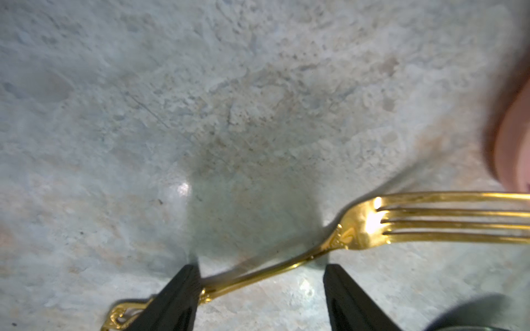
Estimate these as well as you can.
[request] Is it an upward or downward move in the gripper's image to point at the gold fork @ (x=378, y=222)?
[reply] up
